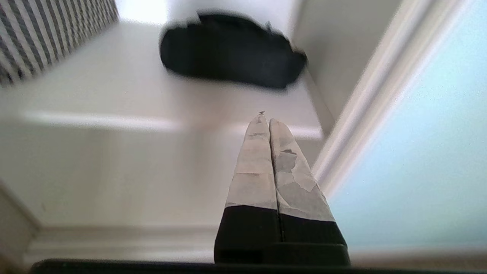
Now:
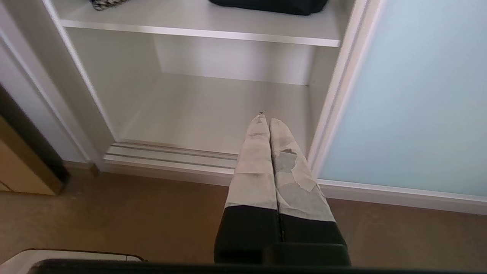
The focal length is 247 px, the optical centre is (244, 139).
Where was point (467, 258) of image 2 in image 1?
out of view
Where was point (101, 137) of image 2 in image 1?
[19, 236]
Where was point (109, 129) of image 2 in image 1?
[31, 222]
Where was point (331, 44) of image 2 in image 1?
[314, 134]
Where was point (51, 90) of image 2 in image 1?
out of view
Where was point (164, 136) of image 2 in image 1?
[110, 215]
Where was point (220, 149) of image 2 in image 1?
[184, 225]
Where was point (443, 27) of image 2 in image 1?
[425, 128]
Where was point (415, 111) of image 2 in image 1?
[391, 188]
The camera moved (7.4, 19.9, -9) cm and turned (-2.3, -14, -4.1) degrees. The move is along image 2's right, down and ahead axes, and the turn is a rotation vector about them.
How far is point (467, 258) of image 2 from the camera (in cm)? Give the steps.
Match in image 1: out of view, so can't triangulate
Estimated depth ≈ 76.9 cm
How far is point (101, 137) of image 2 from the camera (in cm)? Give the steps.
Match in image 1: (19, 236)
Lens distortion: small
Corrected for the turn = (19, 236) rotated by (2.3, 14, 4.1) degrees = (108, 199)
Shift in y = 199 − 137 = 62 px
Pixels from centre = 199 − 139 = 60 px
Depth = (focal length × move down − pixels from centre × move ahead) ÷ shift = (247 × 19.9 − 60 × (-9)) ÷ 62 = (4915.3 − (-540)) ÷ 62 = 5455.3 ÷ 62 = 88.0 cm
